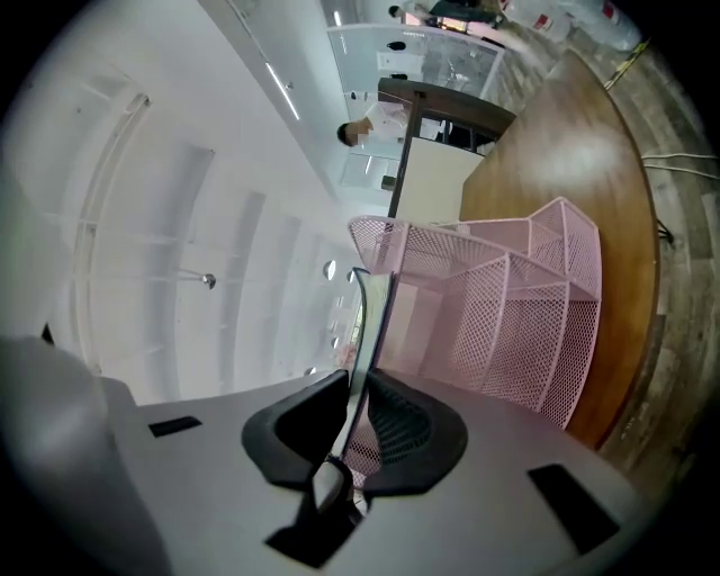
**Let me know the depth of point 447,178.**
~25.0in

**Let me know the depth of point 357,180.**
~132.5in

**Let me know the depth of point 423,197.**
~25.6in

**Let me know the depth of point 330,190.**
~106.9in

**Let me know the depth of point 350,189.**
~124.5in

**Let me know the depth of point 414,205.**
~25.9in

